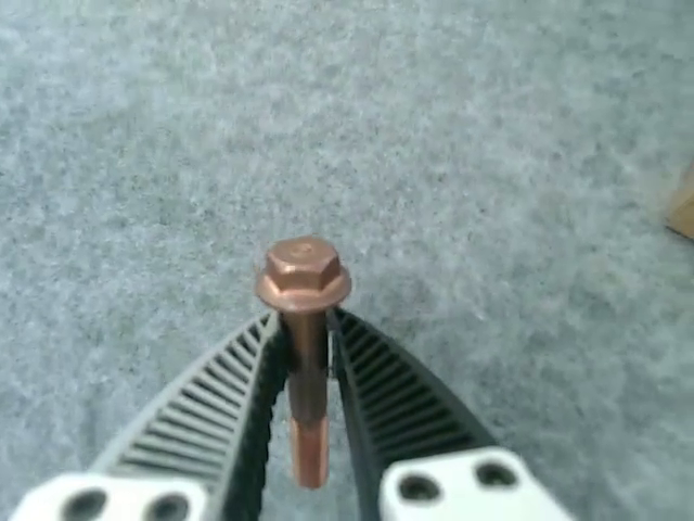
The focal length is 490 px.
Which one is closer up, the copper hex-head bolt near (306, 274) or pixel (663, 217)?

The copper hex-head bolt near (306, 274).

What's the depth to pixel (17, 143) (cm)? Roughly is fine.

Approximately 22 cm.

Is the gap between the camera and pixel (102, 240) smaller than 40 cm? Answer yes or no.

Yes.

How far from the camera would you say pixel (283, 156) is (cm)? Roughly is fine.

Approximately 22 cm.

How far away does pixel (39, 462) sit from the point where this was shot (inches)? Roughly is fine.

Approximately 6 in.

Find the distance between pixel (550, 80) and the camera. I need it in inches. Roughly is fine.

Approximately 9 in.

